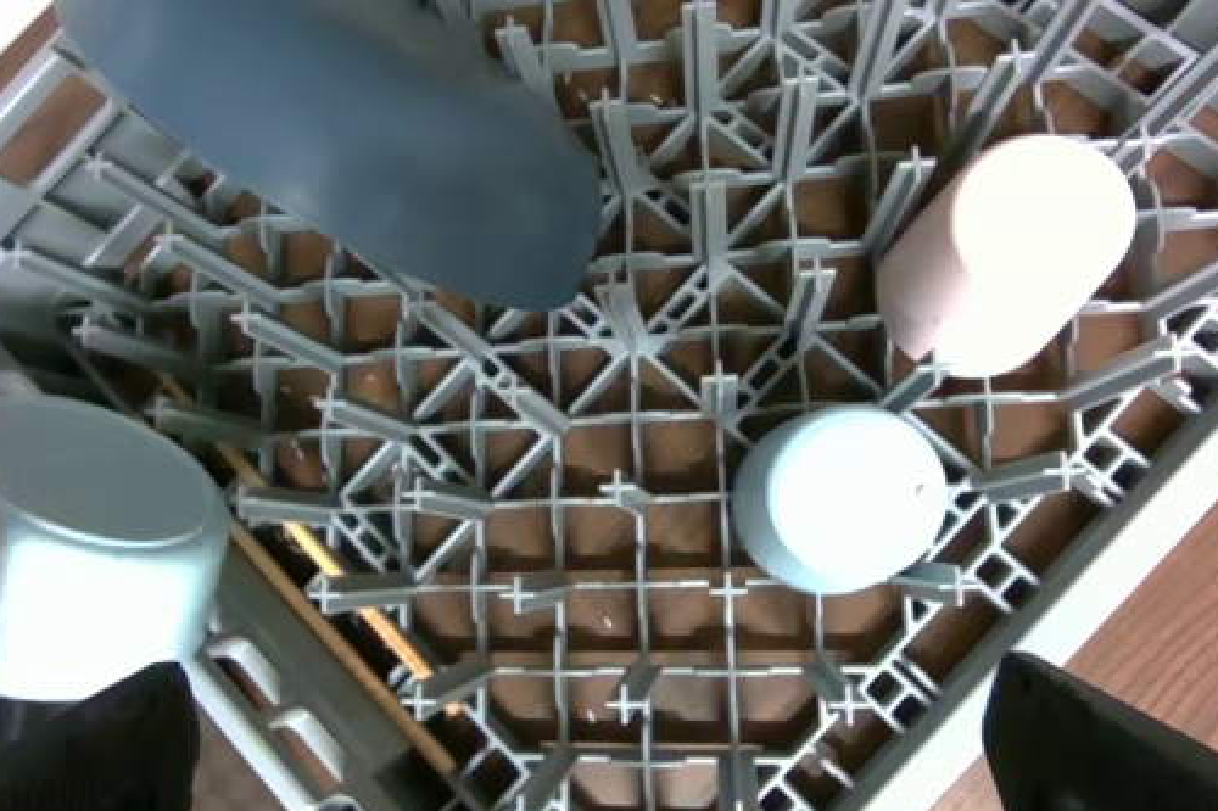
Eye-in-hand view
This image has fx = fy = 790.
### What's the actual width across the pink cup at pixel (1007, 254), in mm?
About 60 mm, judging by the image.

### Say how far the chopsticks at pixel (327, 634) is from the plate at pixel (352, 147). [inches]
Looks like 9.2 in.

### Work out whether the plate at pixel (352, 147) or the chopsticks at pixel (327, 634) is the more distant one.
The chopsticks.

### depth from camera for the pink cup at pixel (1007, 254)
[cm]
Roughly 26.1 cm.

